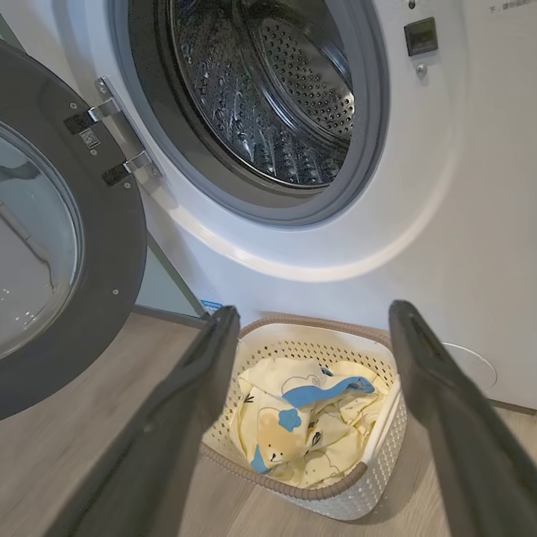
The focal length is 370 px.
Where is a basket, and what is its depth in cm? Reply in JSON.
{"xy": [285, 336], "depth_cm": 59.6}
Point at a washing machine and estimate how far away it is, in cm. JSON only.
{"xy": [421, 155], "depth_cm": 32.0}
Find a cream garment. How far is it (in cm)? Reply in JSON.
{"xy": [308, 411], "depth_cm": 45.6}
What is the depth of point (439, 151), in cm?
30.6
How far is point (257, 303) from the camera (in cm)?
61.5
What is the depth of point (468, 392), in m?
0.07
